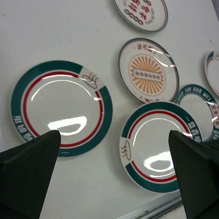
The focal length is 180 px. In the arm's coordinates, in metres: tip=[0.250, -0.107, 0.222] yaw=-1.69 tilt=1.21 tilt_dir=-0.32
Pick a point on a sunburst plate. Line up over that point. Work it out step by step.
Sunburst plate: at (147, 69)
Going straight down, the gripper lands at: (64, 151)
Gap right in the picture ≈ 0.206 m
Gap up in the picture ≈ 0.224 m
Picture right, in the arm's axes = (cos(yaw), sin(yaw)) = (cos(-1.69), sin(-1.69)) = (-0.119, -0.993)
Picture up, in the arm's axes = (-sin(yaw), cos(yaw)) = (0.993, -0.119)
Move = gap right × picture right + gap up × picture up = 0.206 × (-0.119, -0.993) + 0.224 × (0.993, -0.119) = (0.198, -0.231) m
Target = tip + move = (0.250, -0.107) + (0.198, -0.231) = (0.448, -0.338) m
Distance to move = √(0.198² + (-0.231)²) = 0.304 m
Lined up to begin with (within 0.02 m)? 0.304 ≥ 0.02, so no
